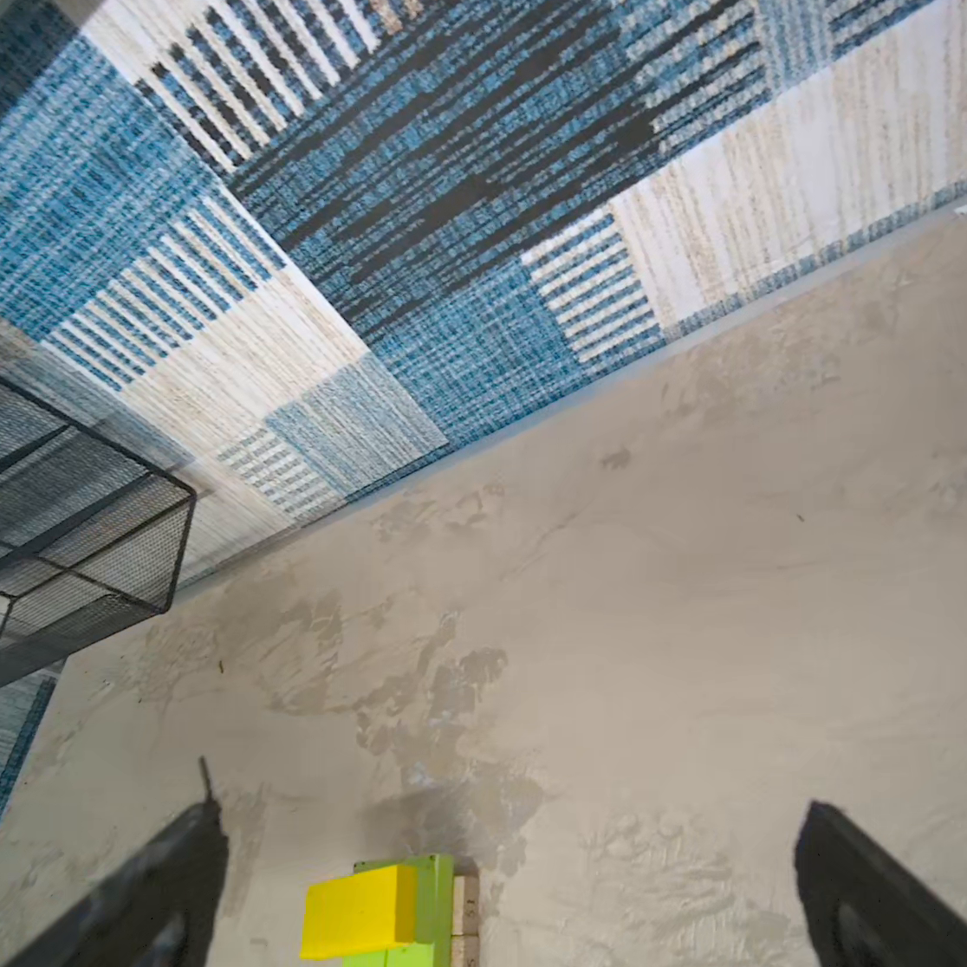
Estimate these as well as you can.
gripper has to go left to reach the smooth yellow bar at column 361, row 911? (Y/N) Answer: Y.
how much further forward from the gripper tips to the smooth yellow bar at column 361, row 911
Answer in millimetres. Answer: 110 mm.
